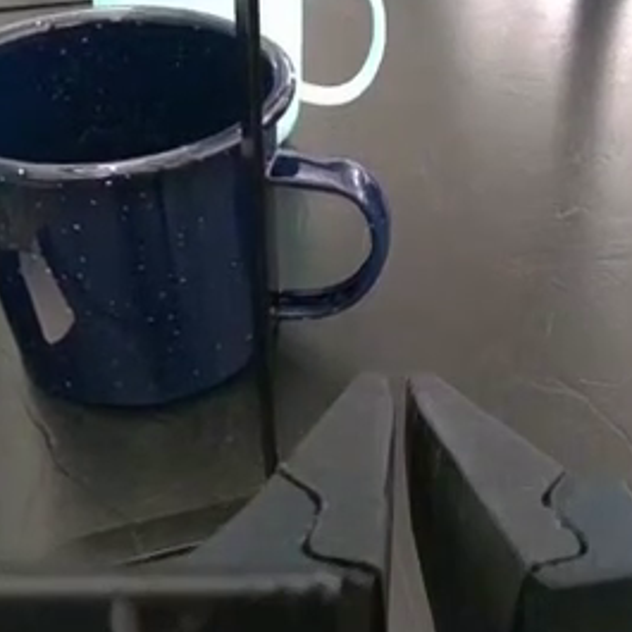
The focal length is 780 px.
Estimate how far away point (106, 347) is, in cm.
21.8
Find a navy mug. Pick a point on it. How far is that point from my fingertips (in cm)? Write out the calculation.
Where the fingertips would meet: pixel (399, 415), depth ≈ 11.0 cm
Navy mug: pixel (134, 201), depth ≈ 18.6 cm
Ahead = object depth - fingertip depth = 18.6 - 11.0 = 7.6 cm
Right of the fingertips ≈ -5.7 cm
Down from the fingertips ≈ -3.8 cm
Straight-line distance = √(ahead² + right² + down²) = √(7.6² + (-5.7)² + (-3.8)²) = 10.2 cm
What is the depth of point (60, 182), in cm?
18.0
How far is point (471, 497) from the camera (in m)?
0.07
